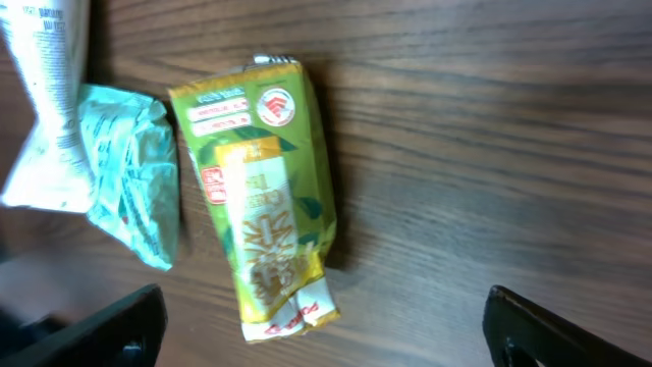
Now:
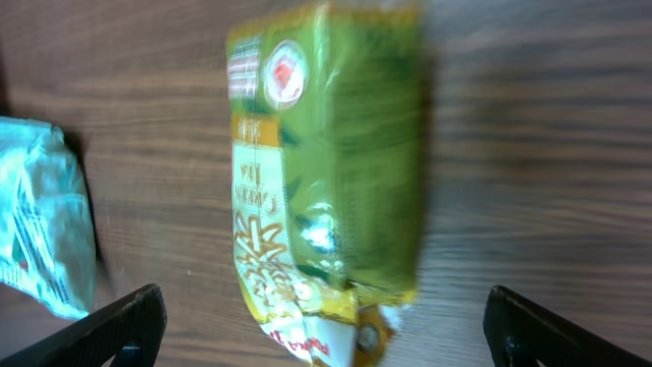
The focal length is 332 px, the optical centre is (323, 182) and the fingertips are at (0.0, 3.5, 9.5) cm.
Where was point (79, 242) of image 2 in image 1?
[169, 203]
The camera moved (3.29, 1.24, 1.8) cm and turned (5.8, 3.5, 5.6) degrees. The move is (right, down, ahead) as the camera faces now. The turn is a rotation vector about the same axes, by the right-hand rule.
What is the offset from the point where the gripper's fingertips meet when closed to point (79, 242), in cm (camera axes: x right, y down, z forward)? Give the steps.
In image 1: (169, 203)
Lens distortion: small
With the camera's turn undone = (169, 203) rotated by (-5.8, -3.5, -5.6) degrees = (146, 255)
Shift in x = 146 − 79 = 67 px
Pixels from centre = 146 − 323 = -177 px
Depth = (focal length × move right − pixels from centre × move ahead) ÷ shift = (332 × 3.29 − (-177) × 1.8) ÷ 67 = (1092.28 − (-318.6)) ÷ 67 = 1410.88 ÷ 67 = 21.1 cm
Right of the camera ≈ -15.7 cm
Down from the camera ≈ 3.9 cm
From the fingertips = (right, down, depth) − fingertips = (-15.7, 3.9, 21.1) − (0.0, 3.5, 9.5) = (-15.7, 0.4, 11.6) cm
Between the fingers? no
